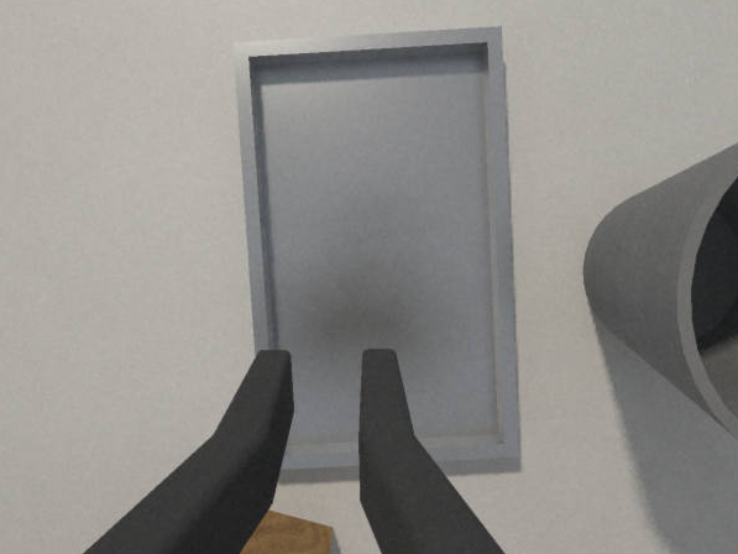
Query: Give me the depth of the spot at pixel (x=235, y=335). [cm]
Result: Approximately 23.1 centimeters.
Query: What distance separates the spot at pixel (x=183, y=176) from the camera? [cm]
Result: Somewhere near 22.7 centimeters.
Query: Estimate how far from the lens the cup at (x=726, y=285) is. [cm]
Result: Roughly 22.5 centimeters.
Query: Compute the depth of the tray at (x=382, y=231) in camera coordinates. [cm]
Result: 22.5 centimeters or so.
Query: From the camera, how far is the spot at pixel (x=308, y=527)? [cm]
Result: Roughly 23.0 centimeters from the viewpoint.
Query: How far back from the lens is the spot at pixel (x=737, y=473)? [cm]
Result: Maybe 23.3 centimeters.
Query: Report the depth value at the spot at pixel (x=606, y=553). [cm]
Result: I'd estimate 23.5 centimeters.
